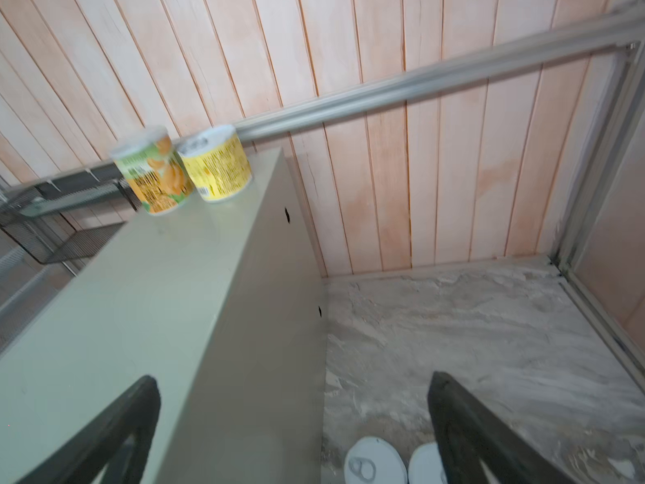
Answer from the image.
[request] In this wrist-cam shot, is the yellow can at (212, 152) right of the fingers?
Options: No | Yes
[reply] No
[request] How far ahead of the fingertips, along the gripper's axis, is the yellow can at (212, 152)?
Options: 25.5 centimeters | 45.2 centimeters | 80.2 centimeters
[reply] 25.5 centimeters
